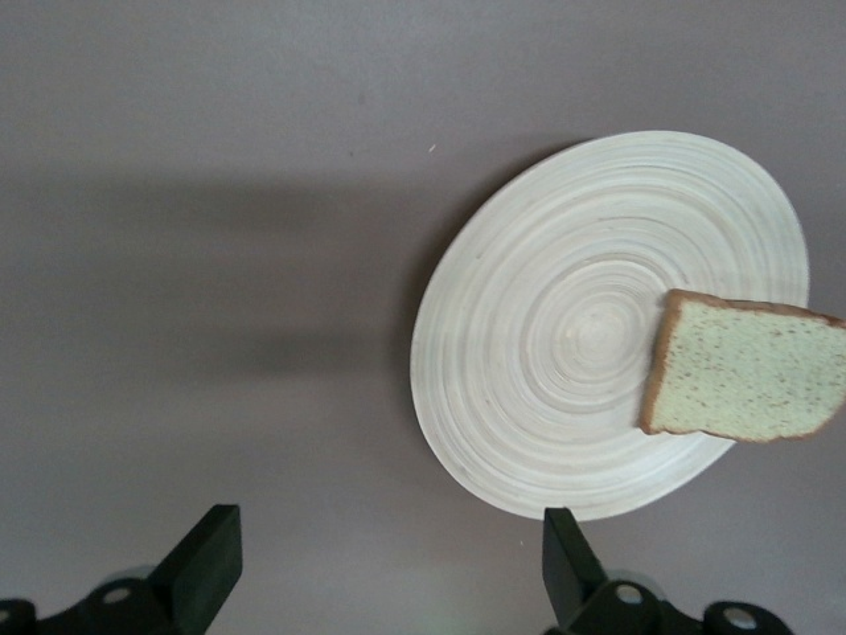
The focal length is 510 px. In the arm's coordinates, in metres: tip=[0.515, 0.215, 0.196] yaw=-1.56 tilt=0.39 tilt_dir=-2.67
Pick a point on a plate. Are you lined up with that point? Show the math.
Plate: at (536, 324)
Spot straight below the gripper: (356, 292)
Offset right in the image ≈ 0.126 m
Offset up in the image ≈ -0.034 m
Image right, in the arm's axes = (cos(yaw), sin(yaw)) = (cos(-1.56), sin(-1.56)) = (0.011, -1.000)
Image up, in the arm's axes = (-sin(yaw), cos(yaw)) = (1.000, 0.011)
Move = offset right × image right + offset up × image up = 0.126 × (0.011, -1.000) + (-0.034) × (1.000, 0.011) = (-0.033, -0.126) m
Target = tip + move = (0.515, 0.215) + (-0.033, -0.126) = (0.482, 0.089) m
Distance to move = √((-0.033)² + (-0.126)²) = 0.130 m
Lined up (within 0.02 m)? 0.130 ≥ 0.02, so no
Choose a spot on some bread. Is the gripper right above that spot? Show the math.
Bread: at (744, 371)
Spot straight below the gripper: (356, 292)
Offset right in the image ≈ 0.278 m
Offset up in the image ≈ -0.072 m
Image right, in the arm's axes = (cos(yaw), sin(yaw)) = (cos(-1.56), sin(-1.56)) = (0.011, -1.000)
Image up, in the arm's axes = (-sin(yaw), cos(yaw)) = (1.000, 0.011)
Move = offset right × image right + offset up × image up = 0.278 × (0.011, -1.000) + (-0.072) × (1.000, 0.011) = (-0.069, -0.279) m
Target = tip + move = (0.515, 0.215) + (-0.069, -0.279) = (0.446, -0.064) m
Distance to move = √((-0.069)² + (-0.279)²) = 0.287 m
Lined up (within 0.02 m)? 0.287 ≥ 0.02, so no
